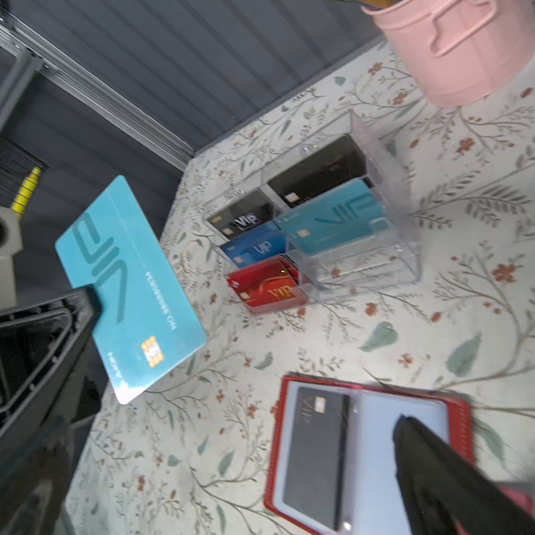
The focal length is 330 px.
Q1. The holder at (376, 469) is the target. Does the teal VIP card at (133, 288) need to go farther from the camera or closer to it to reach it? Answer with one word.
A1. farther

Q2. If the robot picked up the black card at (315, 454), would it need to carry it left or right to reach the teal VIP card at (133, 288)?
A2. left

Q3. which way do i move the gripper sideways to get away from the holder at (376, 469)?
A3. left

